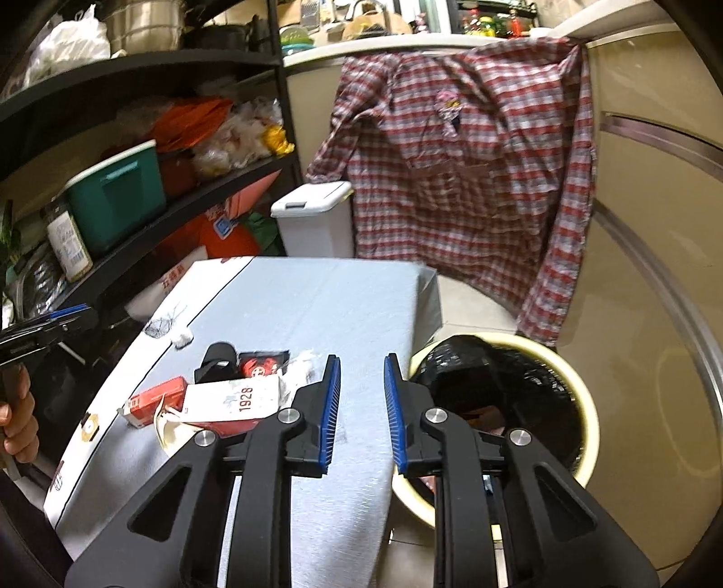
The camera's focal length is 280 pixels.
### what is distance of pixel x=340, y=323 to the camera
381 mm

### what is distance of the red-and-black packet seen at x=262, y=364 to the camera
322 mm

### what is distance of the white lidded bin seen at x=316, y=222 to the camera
747 mm

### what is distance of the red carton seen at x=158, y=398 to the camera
251 mm

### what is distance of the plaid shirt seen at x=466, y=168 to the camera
655 mm

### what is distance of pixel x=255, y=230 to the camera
878 mm

